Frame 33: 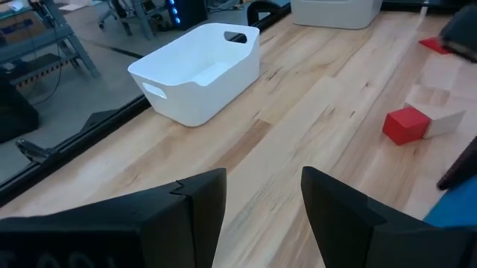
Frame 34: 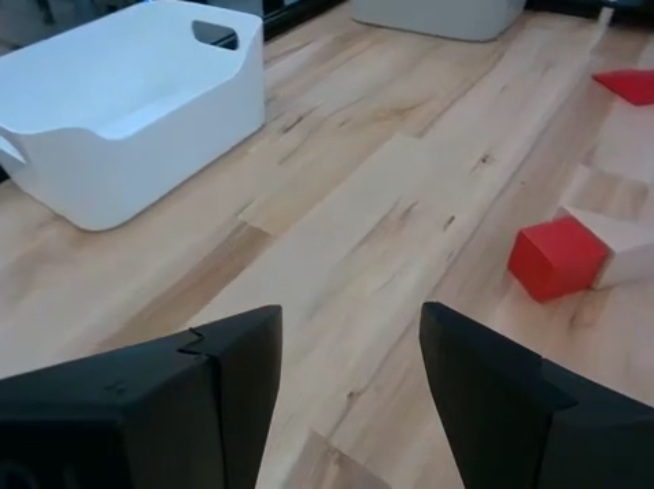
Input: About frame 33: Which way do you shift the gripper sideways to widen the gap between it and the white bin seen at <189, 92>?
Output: right
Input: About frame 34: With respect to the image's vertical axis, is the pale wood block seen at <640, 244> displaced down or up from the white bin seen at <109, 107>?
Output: down
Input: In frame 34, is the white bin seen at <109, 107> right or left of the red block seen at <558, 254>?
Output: left
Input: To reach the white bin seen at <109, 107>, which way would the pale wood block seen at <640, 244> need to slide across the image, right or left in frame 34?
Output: left
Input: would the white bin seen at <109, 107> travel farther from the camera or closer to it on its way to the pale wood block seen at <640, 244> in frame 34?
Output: closer
